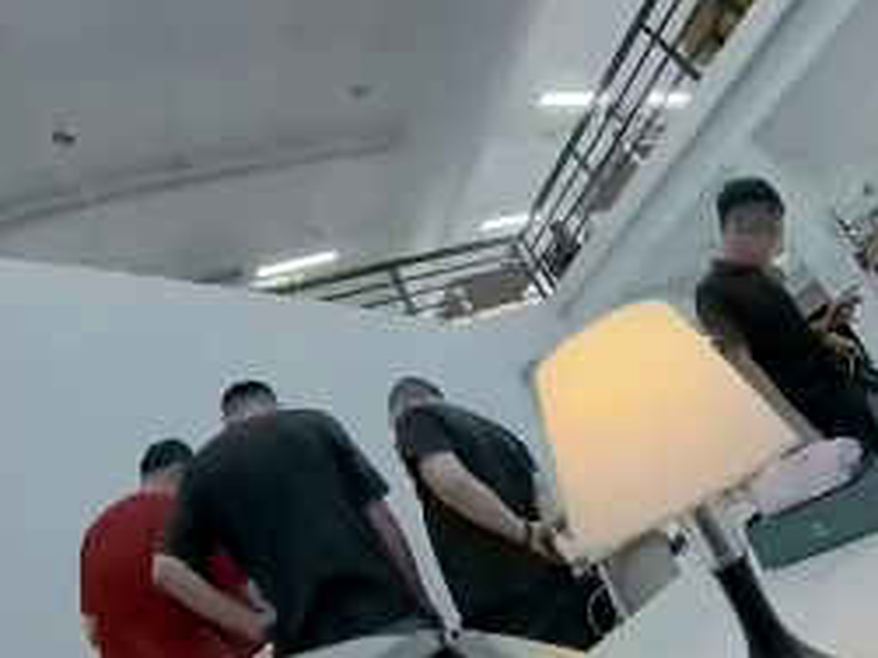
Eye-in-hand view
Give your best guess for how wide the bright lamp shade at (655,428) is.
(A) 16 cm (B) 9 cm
(A)
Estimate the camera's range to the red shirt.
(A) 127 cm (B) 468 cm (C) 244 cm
(A)
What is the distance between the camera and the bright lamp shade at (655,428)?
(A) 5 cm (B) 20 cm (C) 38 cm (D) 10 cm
(C)
